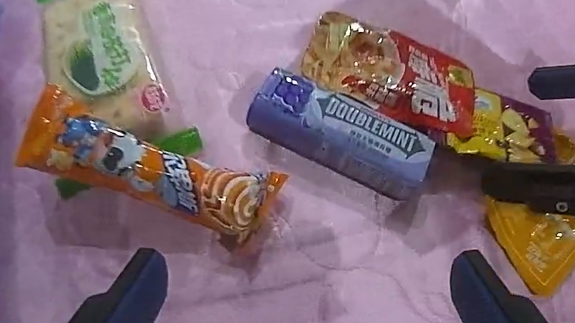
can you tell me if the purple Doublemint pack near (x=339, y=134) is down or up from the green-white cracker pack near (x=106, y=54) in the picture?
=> down
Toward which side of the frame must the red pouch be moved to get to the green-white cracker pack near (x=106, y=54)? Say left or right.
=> left
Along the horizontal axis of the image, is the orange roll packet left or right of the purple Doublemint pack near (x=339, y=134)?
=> left
